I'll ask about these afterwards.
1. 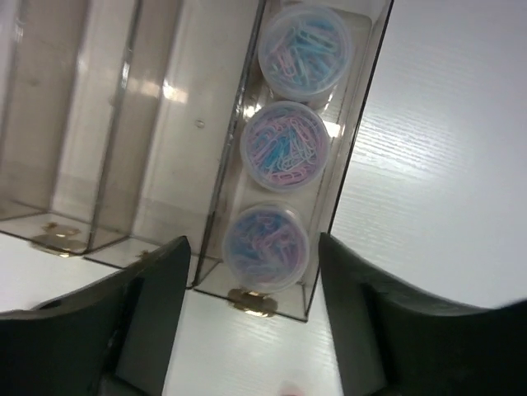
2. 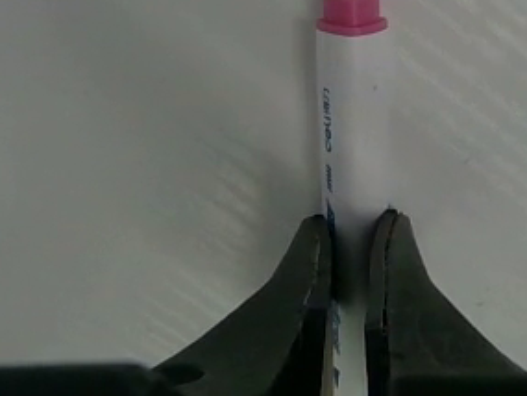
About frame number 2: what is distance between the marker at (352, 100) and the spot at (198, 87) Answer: 30 millimetres
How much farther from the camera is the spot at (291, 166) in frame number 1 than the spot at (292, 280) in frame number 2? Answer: 107 millimetres
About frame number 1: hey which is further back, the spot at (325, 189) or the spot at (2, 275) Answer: The spot at (2, 275)
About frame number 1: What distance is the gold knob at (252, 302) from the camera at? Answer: 230 millimetres
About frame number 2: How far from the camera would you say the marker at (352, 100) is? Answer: 135 millimetres
